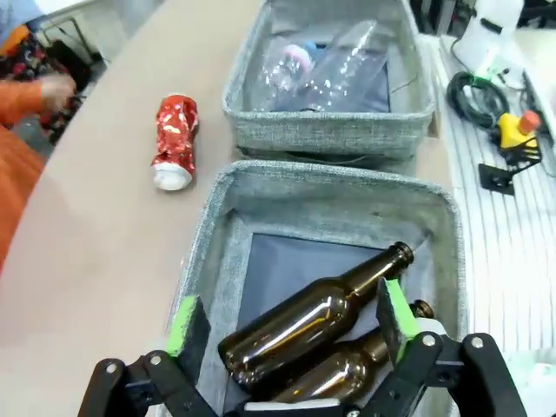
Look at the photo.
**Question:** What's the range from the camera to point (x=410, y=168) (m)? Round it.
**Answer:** 0.37 m

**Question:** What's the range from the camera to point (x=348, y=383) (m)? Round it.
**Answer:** 0.21 m

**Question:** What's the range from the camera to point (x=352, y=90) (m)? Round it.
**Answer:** 0.42 m

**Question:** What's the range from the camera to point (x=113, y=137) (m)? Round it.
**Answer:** 0.42 m

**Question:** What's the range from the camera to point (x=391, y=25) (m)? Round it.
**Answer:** 0.42 m

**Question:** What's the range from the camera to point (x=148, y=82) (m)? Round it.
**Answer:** 0.47 m

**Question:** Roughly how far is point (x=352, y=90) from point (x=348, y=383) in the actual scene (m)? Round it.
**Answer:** 0.38 m

